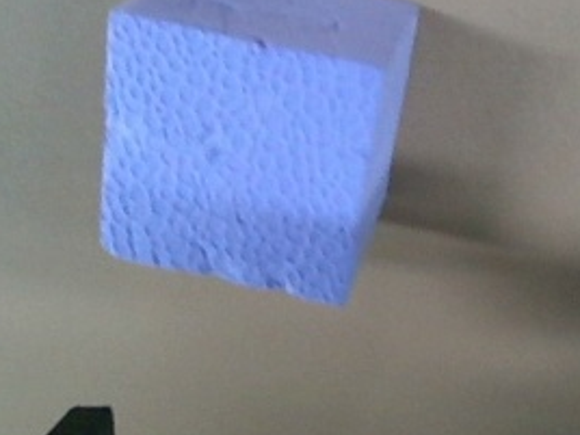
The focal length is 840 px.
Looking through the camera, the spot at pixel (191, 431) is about 30.2 cm away.
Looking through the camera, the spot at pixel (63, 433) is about 14.8 cm away.
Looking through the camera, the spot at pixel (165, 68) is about 17.5 cm away.
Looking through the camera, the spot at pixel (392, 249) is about 25.1 cm away.
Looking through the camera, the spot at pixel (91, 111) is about 25.4 cm away.
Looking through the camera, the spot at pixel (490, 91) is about 22.1 cm away.
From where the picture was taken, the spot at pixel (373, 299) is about 26.0 cm away.
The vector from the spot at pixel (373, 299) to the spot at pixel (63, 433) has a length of 12.9 cm.
